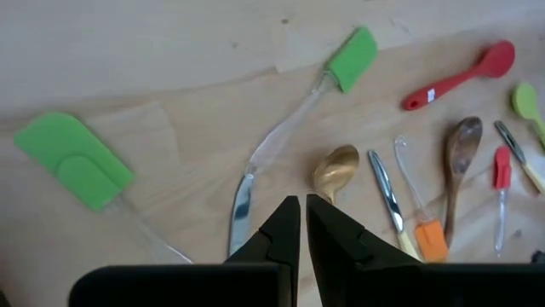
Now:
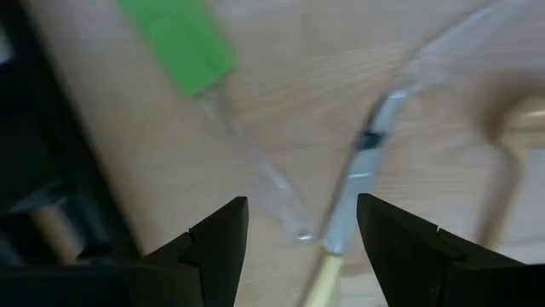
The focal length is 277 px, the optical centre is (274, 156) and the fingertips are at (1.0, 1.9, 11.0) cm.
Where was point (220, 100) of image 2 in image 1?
[124, 203]
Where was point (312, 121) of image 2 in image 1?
[197, 206]
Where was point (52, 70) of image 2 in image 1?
out of view
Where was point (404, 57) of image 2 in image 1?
[248, 152]
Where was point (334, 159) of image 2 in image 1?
[220, 229]
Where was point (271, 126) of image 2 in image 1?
[167, 215]
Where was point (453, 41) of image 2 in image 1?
[271, 140]
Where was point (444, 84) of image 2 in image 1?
[275, 164]
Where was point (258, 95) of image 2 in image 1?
[153, 195]
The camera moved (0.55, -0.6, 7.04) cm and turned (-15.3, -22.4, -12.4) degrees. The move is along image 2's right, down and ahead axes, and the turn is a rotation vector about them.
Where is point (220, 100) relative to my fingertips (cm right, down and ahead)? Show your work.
Match in image 1: (124, 203)
Lens distortion: small, but the shift is too small to rely on once the turn is undone
Estimated depth: about 14.8 cm
Right of the camera = (x - centre x) * depth / focal length = (220 - 274) * 14.8 / 277 = -2.9 cm
Down from the camera = (y - centre y) * depth / focal length = (100 - 156) * 14.8 / 277 = -3.0 cm
From the fingertips = (right, down, depth) - fingertips = (-2.9, -3.0, 14.8) - (1.0, 1.9, 11.0) = (-3.9, -4.9, 3.8) cm
Between the fingers? no
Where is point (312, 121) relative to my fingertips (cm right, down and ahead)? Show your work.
Match in image 1: (197, 206)
Lens distortion: small
Corrected for the turn = (197, 206) rotated by (15.3, 22.4, 12.4) degrees = (307, 125)
Shift in x = 307 - 312 = -5 px, too small to triangulate
Estimated depth: about 15.3 cm
Right of the camera = (x - centre x) * depth / focal length = (312 - 274) * 15.3 / 277 = 2.1 cm
Down from the camera = (y - centre y) * depth / focal length = (121 - 156) * 15.3 / 277 = -1.9 cm
From the fingertips = (right, down, depth) - fingertips = (2.1, -1.9, 15.3) - (1.0, 1.9, 11.0) = (1.1, -3.8, 4.3) cm
Between the fingers? no
